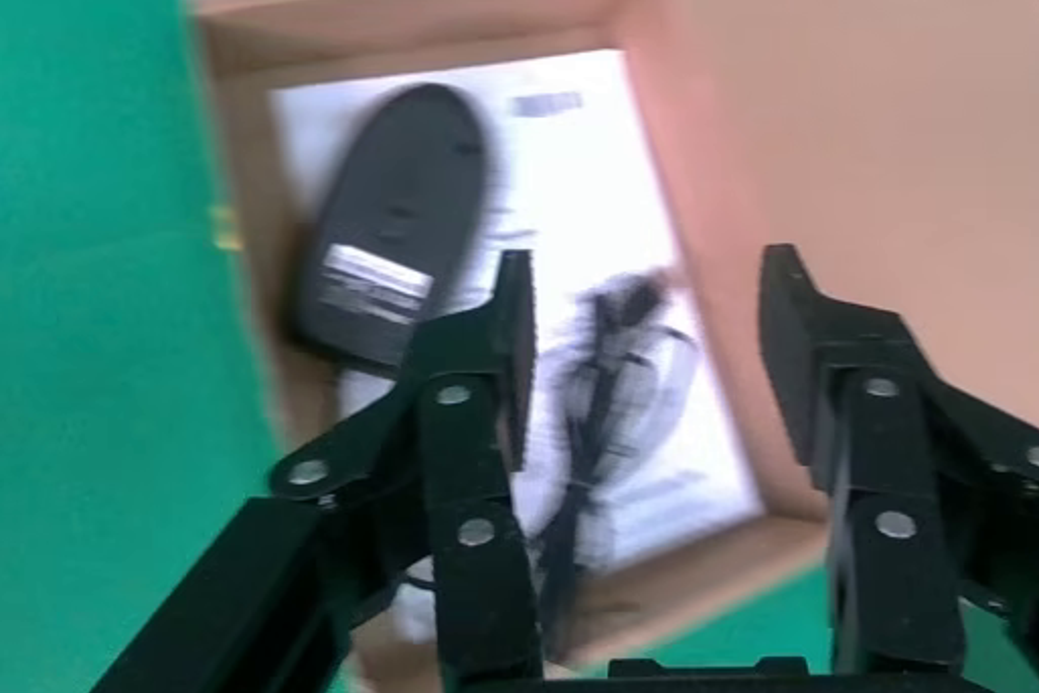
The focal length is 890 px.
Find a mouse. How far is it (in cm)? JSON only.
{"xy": [389, 225], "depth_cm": 30.6}
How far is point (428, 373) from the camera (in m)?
0.128
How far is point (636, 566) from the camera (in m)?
0.339
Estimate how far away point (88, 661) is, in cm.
26.6
